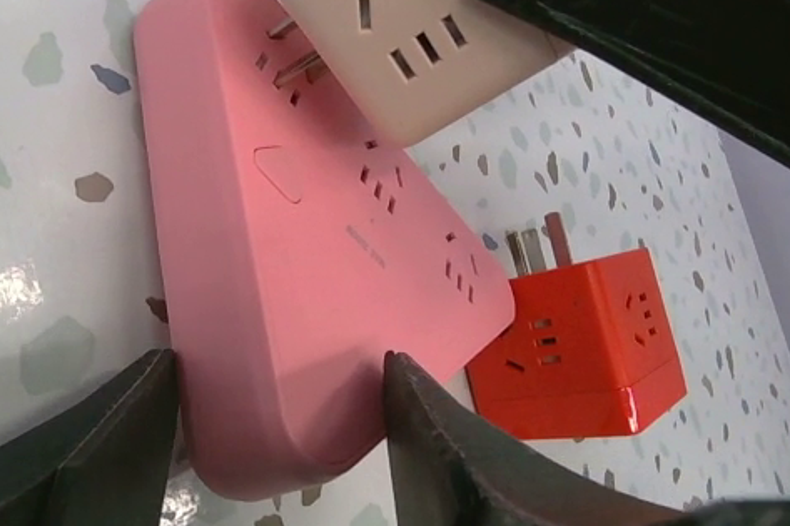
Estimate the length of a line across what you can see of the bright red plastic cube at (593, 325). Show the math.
True size ≈ 6.8 cm
Opposite edges: (557, 439), (616, 254)
Size in pixels = √((616 − 557)² + (439 − 254)²) = 194 px
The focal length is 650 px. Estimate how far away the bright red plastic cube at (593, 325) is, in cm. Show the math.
Distance from the camera = focal length × true size ÷ size in pixels = 650 × 6.8 ÷ 194 = 22.8 cm
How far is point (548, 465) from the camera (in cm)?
8.4
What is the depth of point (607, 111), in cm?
42.6
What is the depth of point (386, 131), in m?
0.151
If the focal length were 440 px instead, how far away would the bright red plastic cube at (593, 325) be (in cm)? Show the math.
Distance from the camera = focal length × true size ÷ size in pixels = 440 × 6.8 ÷ 194 = 15.4 cm
